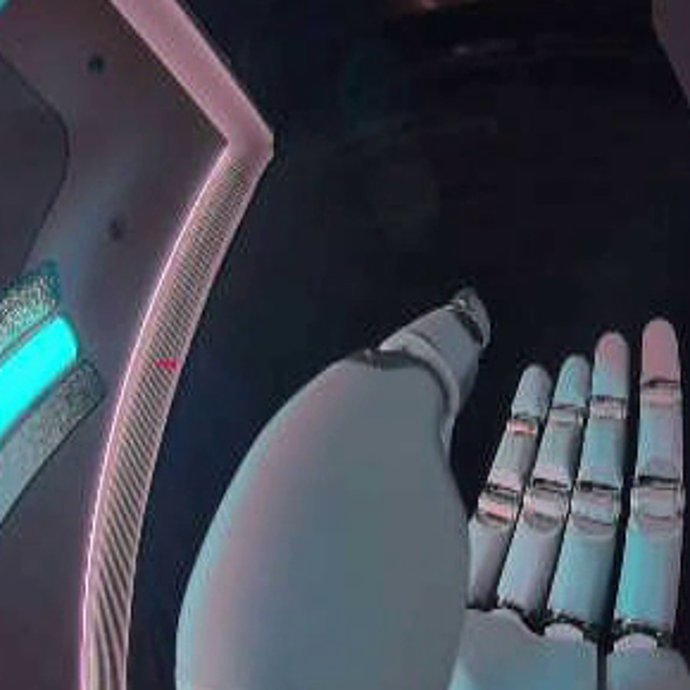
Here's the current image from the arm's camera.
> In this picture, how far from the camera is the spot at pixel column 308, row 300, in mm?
It's roughly 1125 millimeters from the lens.
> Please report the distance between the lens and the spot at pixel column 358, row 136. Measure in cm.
The depth is 138.9 centimeters.
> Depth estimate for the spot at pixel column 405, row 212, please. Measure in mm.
It's about 1010 millimeters away.
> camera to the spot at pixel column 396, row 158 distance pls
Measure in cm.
That's 116.3 centimeters.
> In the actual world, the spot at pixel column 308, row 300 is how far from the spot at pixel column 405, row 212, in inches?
They're about 15.6 inches apart.
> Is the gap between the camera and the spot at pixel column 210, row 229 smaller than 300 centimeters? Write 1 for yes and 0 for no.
1
